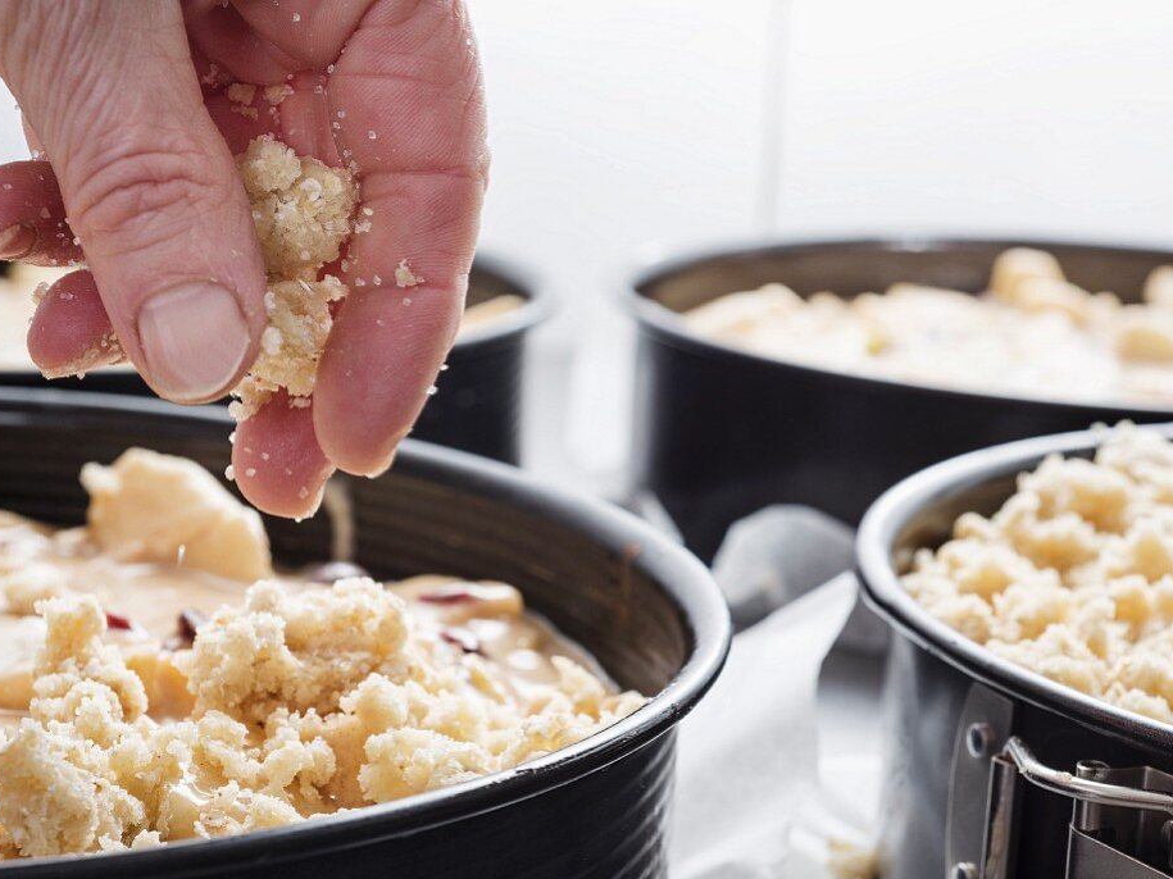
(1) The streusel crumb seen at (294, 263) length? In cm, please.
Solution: 3.0 cm.
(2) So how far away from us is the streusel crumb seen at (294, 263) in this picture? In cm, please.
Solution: 32.0 cm.
